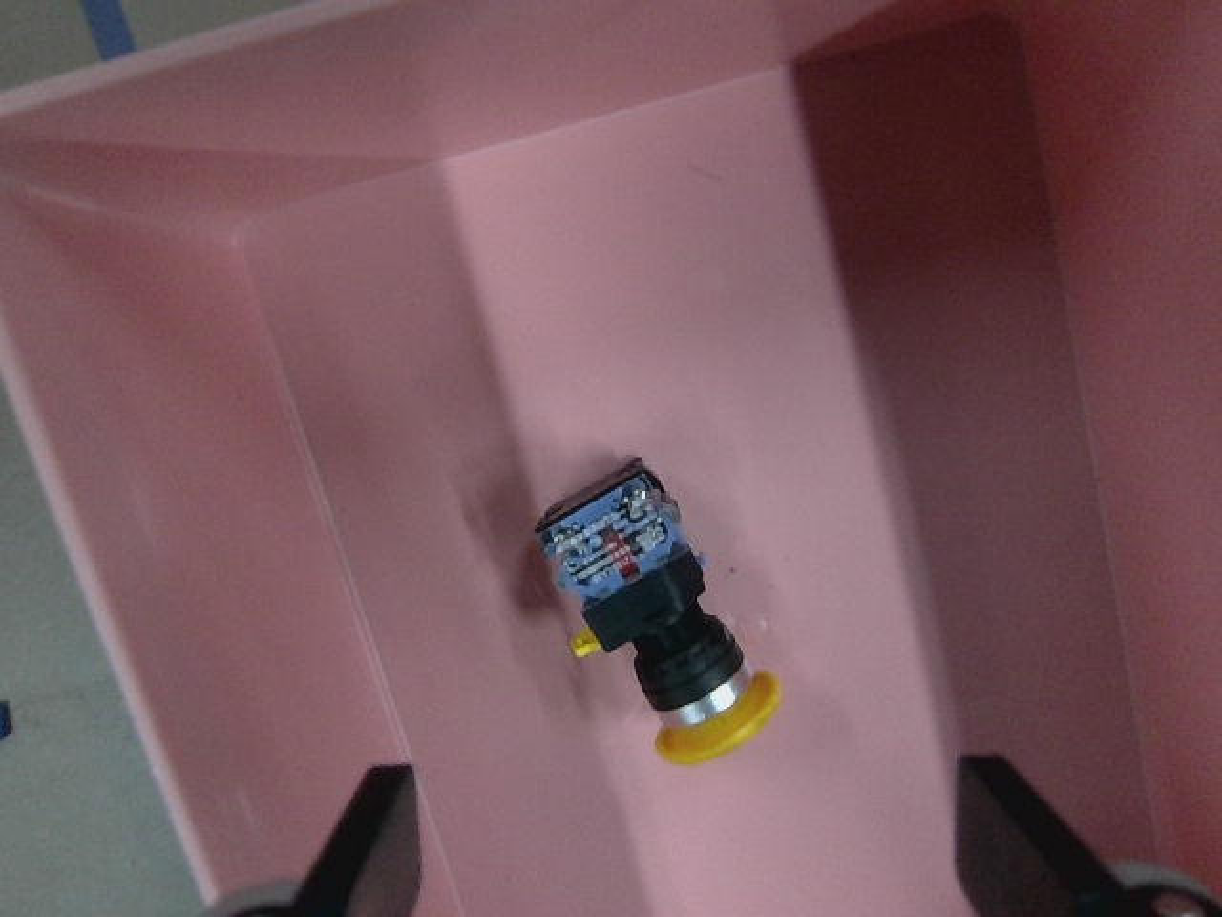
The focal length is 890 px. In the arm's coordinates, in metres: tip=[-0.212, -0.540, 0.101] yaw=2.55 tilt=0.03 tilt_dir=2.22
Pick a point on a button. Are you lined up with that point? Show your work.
Button: pixel (652, 610)
Where the gripper would land: (655, 649)
Error right in the picture ≈ -0.001 m
Error up in the picture ≈ 0.012 m
Picture right, in the arm's axes = (cos(yaw), sin(yaw)) = (cos(2.55), sin(2.55)) = (-0.830, 0.558)
Picture up, in the arm's axes = (-sin(yaw), cos(yaw)) = (-0.558, -0.830)
Move = error right * picture right + error up * picture up = -0.001 * (-0.830, 0.558) + 0.012 * (-0.558, -0.830) = (-0.006, -0.011) m
Goal = tip + move = (-0.212, -0.540) + (-0.006, -0.011) = (-0.218, -0.551) m
Length of the move = sqrt((-0.006)^2 + (-0.011)^2) = 0.013 m
Lined up (within 0.02 m)? 0.013 < 0.02, so yes
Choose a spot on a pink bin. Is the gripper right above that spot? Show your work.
Pink bin: pixel (285, 480)
Where the gripper would land: (655, 649)
Error right in the picture ≈ -0.098 m
Error up in the picture ≈ 0.046 m
Picture right, in the arm's axes = (cos(yaw), sin(yaw)) = (cos(2.55), sin(2.55)) = (-0.830, 0.558)
Picture up, in the arm's axes = (-sin(yaw), cos(yaw)) = (-0.558, -0.830)
Move = error right * picture right + error up * picture up = -0.098 * (-0.830, 0.558) + 0.046 * (-0.558, -0.830) = (0.056, -0.093) m
Goal = tip + move = (-0.212, -0.540) + (0.056, -0.093) = (-0.156, -0.633) m
Length of the move = sqrt(0.056^2 + (-0.093)^2) = 0.109 m
Lined up (within 0.02 m)? 0.109 >= 0.02, so no
